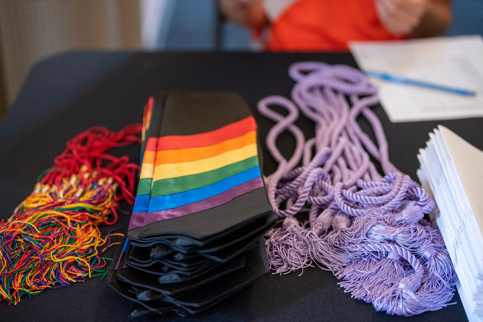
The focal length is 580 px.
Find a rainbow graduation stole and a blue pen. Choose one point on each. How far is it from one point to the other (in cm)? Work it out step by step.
Rainbow graduation stole: at (194, 156), depth ≈ 55.2 cm
Blue pen: at (419, 83), depth ≈ 70.2 cm
Difference across the image ≈ 27.5 cm
Depth difference = 70.2 - 55.2 = 15.0 cm
Total distance = √(difference across the image² + depth difference²) = √(27.5² + 15.0²) = 31.3 cm
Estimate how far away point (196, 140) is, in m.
0.567
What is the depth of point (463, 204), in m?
0.493
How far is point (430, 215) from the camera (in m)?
0.537
